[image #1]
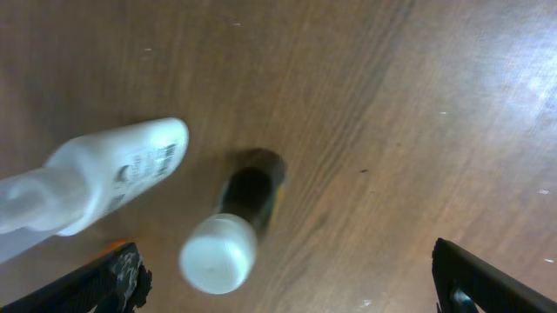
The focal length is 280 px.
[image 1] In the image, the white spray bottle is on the left.
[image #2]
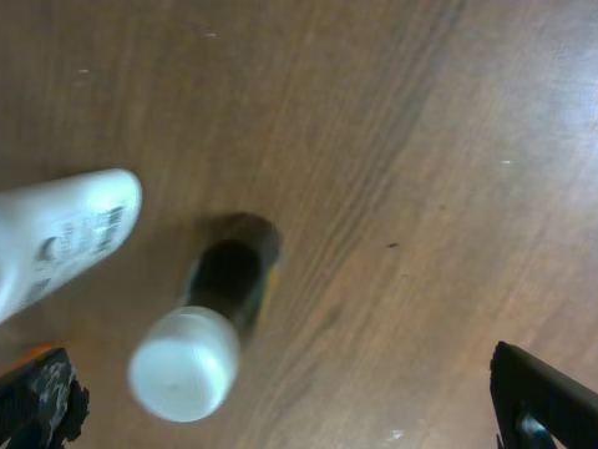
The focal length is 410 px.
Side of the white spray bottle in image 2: left.
